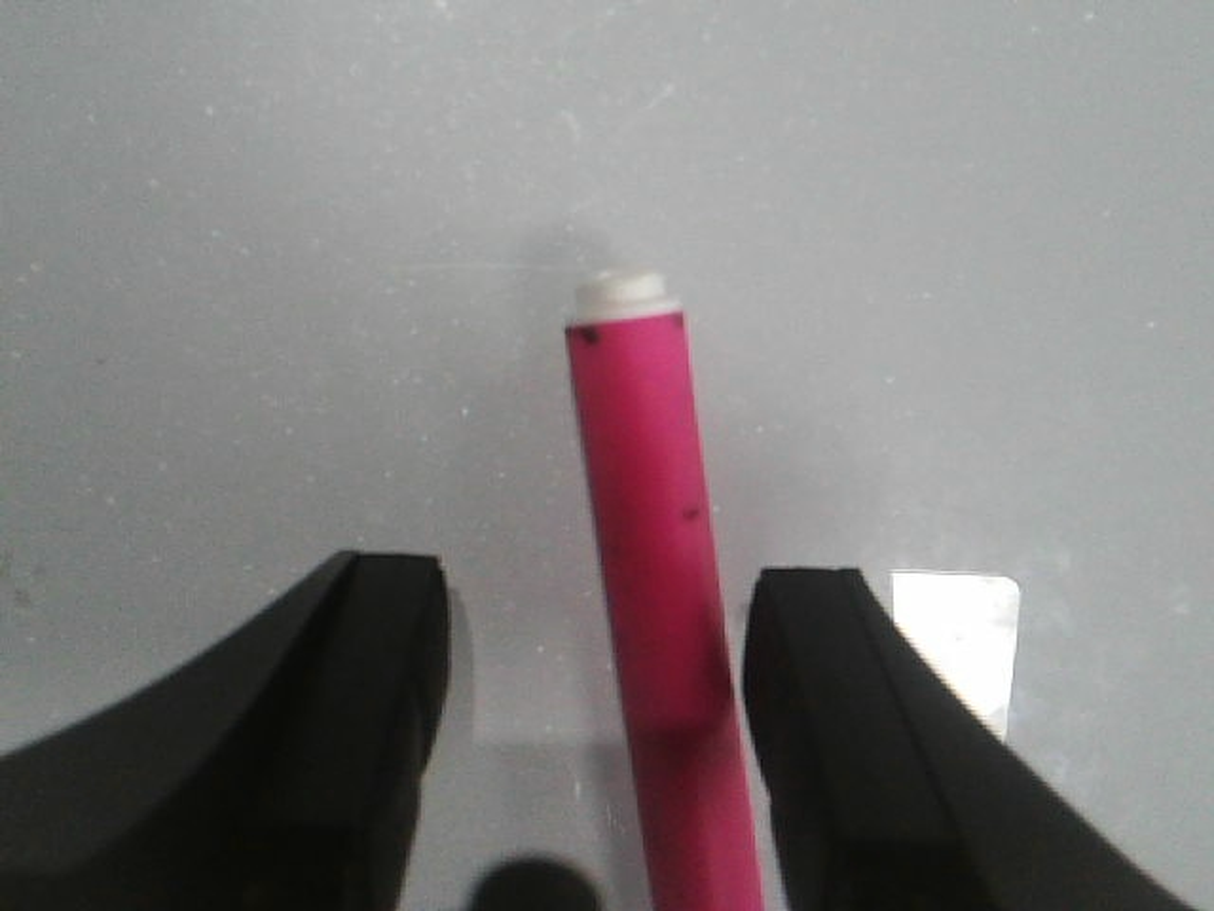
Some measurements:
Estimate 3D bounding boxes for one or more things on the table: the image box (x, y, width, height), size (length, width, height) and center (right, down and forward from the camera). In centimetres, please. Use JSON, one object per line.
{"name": "white plastic piece", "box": [573, 270, 108, 55], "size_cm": [1.3, 0.6, 1.6], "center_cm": [0.2, -2.1, 12.1]}

